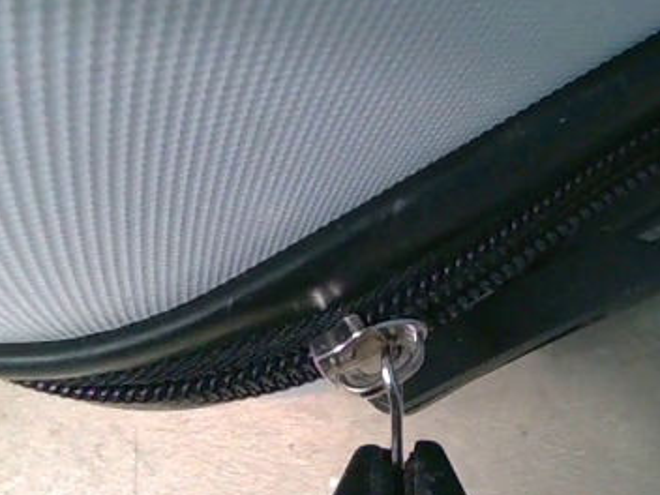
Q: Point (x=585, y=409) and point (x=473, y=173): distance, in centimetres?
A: about 10.6 centimetres
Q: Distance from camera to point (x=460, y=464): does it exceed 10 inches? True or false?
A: false
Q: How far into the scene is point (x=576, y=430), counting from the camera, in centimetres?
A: about 18.0 centimetres
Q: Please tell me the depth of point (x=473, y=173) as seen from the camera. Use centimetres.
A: about 9.9 centimetres
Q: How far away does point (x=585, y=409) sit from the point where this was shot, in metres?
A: about 0.181 metres
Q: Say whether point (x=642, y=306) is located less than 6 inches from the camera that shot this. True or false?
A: false
